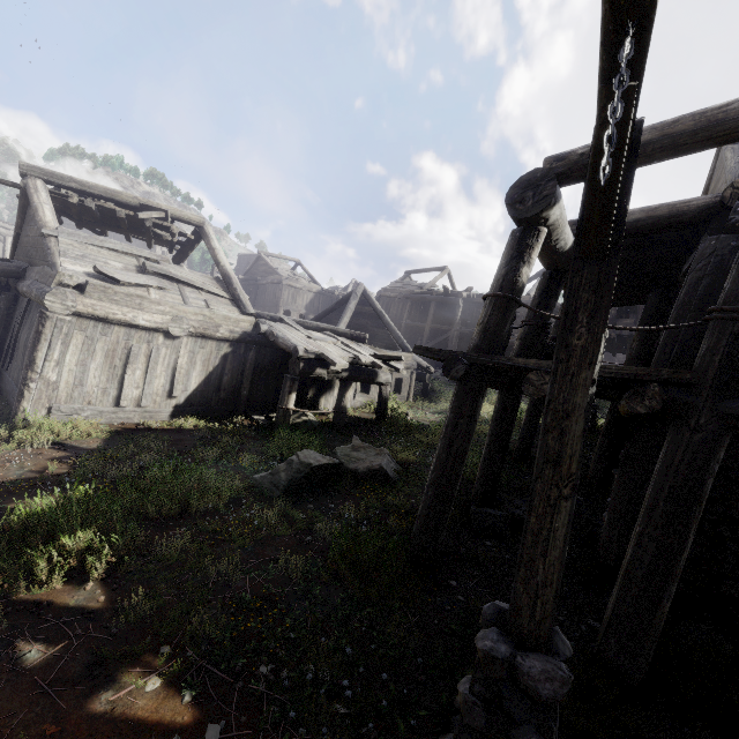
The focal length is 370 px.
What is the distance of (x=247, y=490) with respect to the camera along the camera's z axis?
691cm

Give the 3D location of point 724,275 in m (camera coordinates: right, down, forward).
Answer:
(4.87, -1.29, 5.07)

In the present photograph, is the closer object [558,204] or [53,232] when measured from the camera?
[558,204]

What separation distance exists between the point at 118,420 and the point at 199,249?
5482 cm

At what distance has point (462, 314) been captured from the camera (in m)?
30.7

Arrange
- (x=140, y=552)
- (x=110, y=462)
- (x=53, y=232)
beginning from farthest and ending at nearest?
(x=53, y=232) → (x=110, y=462) → (x=140, y=552)

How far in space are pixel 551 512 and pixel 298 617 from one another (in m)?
3.12

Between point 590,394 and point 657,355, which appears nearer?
point 590,394

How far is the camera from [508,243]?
4.91 meters

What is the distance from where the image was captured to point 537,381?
13.4 feet

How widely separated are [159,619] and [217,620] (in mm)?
564

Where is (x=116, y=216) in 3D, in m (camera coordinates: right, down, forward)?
(-8.40, -5.07, 12.24)

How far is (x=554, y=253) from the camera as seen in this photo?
19.1 ft

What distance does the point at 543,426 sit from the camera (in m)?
2.56

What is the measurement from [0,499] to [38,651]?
3.23m

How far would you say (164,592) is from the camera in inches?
162

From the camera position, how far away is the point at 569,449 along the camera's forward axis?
8.12 feet

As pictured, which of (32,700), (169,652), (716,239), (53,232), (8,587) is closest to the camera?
(32,700)

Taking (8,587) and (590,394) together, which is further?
(8,587)

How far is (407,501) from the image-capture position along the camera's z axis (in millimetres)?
7492

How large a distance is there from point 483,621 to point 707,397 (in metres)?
2.88

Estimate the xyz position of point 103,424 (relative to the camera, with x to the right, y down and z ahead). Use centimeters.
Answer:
(-651, 134, 904)

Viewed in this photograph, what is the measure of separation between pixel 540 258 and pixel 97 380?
998 centimetres
